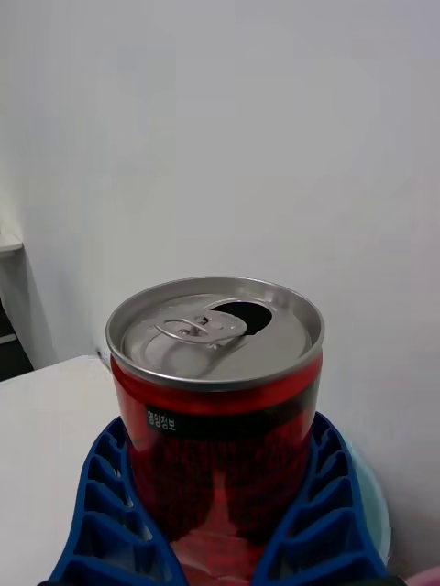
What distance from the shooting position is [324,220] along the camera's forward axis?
24.6 cm

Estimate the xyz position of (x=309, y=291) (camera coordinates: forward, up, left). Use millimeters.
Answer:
(271, 3, -70)

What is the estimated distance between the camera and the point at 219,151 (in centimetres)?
31.5

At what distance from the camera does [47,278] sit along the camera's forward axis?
3.354ft

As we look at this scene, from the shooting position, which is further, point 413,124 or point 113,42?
point 113,42

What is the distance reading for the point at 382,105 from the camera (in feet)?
0.653

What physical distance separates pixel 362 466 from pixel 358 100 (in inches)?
9.44

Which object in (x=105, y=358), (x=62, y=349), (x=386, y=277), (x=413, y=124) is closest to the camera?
(x=413, y=124)

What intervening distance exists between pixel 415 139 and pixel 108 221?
1.502 ft

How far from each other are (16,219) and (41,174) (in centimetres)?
47.5

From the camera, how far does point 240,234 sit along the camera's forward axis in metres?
0.319

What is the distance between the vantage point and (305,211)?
0.257m

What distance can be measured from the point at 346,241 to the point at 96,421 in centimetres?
52.8

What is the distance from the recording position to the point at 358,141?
8.44 inches

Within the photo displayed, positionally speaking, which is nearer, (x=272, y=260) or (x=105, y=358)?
(x=272, y=260)

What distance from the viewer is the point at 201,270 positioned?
380mm

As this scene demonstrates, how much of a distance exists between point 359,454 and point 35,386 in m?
0.632

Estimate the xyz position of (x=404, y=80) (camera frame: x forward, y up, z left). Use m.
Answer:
(0.187, 0.114, -0.099)

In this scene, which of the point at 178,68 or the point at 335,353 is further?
the point at 178,68

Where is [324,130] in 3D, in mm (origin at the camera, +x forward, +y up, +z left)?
(230, 107, -70)

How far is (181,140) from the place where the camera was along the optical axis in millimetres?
357

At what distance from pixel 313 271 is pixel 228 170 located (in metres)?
0.119

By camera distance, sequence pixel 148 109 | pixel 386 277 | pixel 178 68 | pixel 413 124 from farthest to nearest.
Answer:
pixel 148 109
pixel 178 68
pixel 386 277
pixel 413 124
